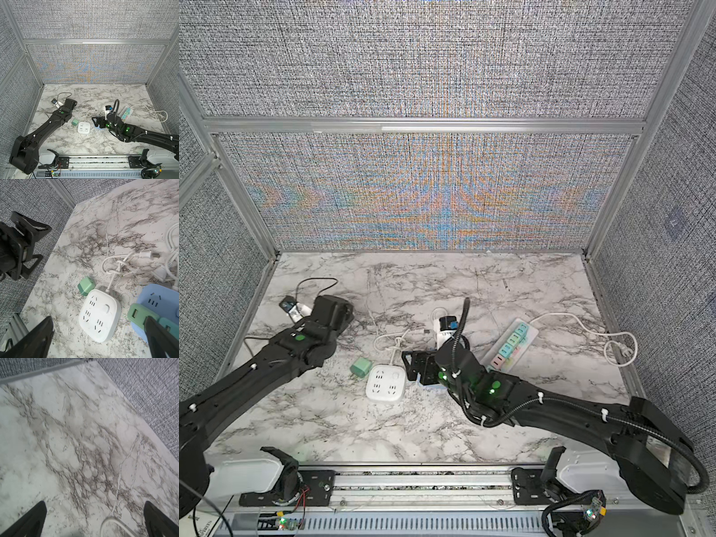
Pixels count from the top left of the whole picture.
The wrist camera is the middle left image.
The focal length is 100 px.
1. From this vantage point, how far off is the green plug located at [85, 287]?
Looks like 31.7 cm.
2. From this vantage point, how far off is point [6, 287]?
Looks like 56.0 cm.
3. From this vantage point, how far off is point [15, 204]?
Looks like 56.0 cm.
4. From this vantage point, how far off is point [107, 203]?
Looks like 48.4 cm.
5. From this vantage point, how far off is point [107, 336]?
Looks like 21.7 cm.
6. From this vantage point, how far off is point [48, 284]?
Looks like 52.1 cm.
